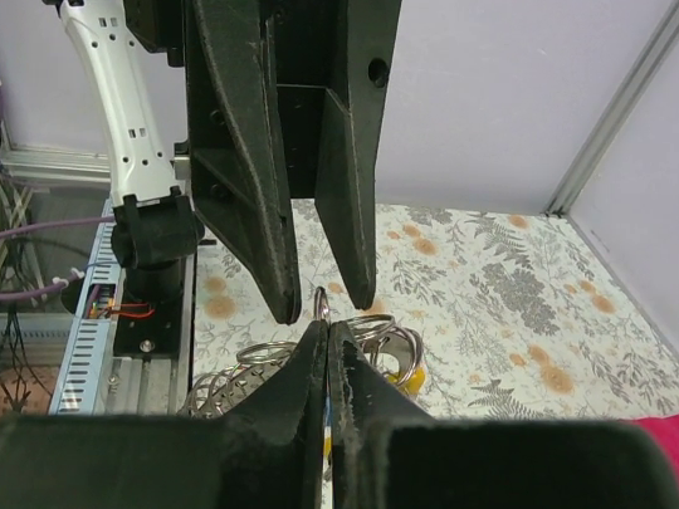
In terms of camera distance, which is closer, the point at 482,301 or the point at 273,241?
the point at 273,241

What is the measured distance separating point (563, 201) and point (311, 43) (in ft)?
3.15

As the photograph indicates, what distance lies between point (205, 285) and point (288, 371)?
21.94 inches

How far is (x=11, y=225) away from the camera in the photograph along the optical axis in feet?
2.17

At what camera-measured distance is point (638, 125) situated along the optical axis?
0.87m

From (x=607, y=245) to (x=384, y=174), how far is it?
17.30 inches

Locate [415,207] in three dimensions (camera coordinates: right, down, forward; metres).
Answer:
(0.135, -0.082, 0.883)

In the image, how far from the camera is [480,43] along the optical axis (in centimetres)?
77.9

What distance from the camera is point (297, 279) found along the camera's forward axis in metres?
0.15

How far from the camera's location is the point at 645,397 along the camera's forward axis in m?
0.66

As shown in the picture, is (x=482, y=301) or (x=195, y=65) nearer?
(x=195, y=65)

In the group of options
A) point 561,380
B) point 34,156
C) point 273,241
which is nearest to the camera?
point 273,241

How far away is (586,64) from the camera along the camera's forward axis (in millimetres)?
834

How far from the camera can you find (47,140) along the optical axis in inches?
29.97

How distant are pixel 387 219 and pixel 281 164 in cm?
69.0

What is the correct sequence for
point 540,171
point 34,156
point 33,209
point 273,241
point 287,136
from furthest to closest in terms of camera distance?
point 540,171 > point 34,156 > point 33,209 > point 287,136 > point 273,241

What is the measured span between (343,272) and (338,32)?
0.08m

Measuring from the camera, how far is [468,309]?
713 mm

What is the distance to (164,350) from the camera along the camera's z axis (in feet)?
1.78

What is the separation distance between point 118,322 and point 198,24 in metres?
0.48

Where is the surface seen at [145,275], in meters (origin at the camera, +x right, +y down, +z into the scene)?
(-0.220, 0.024, 0.552)

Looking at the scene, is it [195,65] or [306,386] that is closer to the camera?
[306,386]

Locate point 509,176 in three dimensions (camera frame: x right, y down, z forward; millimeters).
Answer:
(333, -152, 972)
